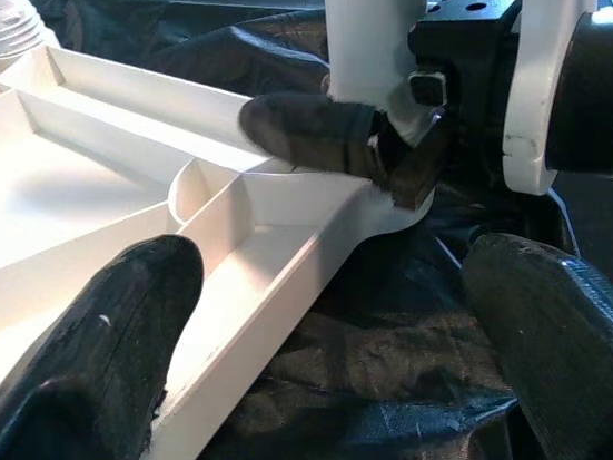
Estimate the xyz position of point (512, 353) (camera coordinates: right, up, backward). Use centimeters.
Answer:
(3.8, -2.3, -8.5)

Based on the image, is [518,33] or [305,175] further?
[305,175]

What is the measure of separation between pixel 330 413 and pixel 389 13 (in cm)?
12.6

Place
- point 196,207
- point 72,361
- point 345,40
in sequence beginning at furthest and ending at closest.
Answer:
point 196,207 > point 345,40 > point 72,361

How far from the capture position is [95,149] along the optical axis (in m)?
0.252

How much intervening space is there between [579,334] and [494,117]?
0.079 meters

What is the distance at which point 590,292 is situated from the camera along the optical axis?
0.069 metres

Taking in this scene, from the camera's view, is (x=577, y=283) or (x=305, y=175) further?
(x=305, y=175)

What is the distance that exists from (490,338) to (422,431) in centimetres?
5.8

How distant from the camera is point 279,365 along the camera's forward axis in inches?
6.24

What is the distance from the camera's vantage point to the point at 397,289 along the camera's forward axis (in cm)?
17.0

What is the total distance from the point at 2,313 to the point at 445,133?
0.583 ft

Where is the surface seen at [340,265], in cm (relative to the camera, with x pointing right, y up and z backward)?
(1.4, -1.4, -18.0)

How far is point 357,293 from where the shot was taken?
0.563 feet

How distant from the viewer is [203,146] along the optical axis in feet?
0.793

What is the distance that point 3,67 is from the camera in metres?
0.316

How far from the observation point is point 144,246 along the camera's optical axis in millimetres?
86

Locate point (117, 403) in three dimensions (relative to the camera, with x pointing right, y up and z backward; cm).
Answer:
(-2.7, -2.4, -6.4)

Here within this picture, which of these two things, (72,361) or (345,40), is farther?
(345,40)

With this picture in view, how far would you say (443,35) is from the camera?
12.8 centimetres

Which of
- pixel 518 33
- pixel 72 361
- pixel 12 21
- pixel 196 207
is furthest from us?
pixel 12 21

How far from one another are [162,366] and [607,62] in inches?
4.78

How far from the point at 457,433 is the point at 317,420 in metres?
0.042
